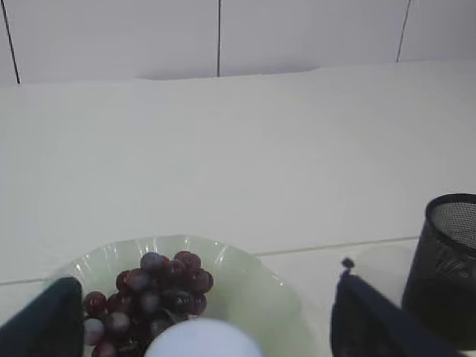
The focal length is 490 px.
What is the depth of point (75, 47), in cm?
94.7
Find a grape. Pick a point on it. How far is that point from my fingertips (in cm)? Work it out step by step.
Where the fingertips would meet: pixel (207, 310), depth ~ 12.0 cm
Grape: pixel (94, 329), depth ~ 33.9 cm
Forward = object depth - fingertip depth = 33.9 - 12.0 = 21.9 cm
Right of the fingertips ~ -7.4 cm
Down from the fingertips ~ 7.1 cm
Straight-line distance = sqrt(forward**2 + right**2 + down**2) = sqrt(21.9**2 + (-7.4)**2 + 7.1**2) = 24.2 cm
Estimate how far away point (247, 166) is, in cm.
68.0
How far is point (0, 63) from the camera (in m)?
0.95
